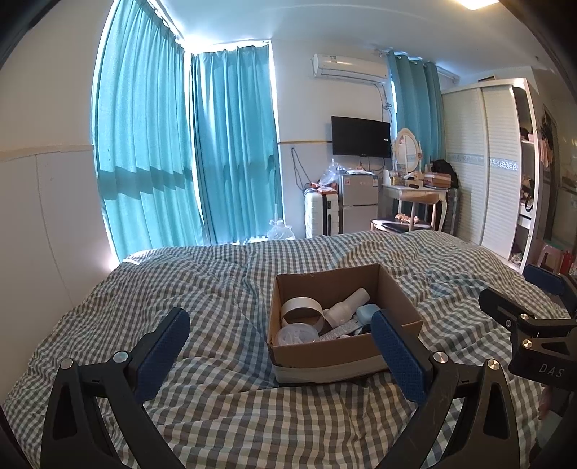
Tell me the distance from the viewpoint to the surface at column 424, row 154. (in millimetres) About 2198 millimetres from the camera.
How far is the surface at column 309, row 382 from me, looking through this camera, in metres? That's 0.280 metres.
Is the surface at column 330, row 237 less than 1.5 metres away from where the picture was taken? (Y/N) Y
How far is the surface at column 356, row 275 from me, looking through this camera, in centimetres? Maybe 42.6 centimetres.
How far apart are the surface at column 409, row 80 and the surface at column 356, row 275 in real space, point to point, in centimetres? ~301.0 centimetres
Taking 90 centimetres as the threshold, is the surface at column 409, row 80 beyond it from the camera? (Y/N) Y
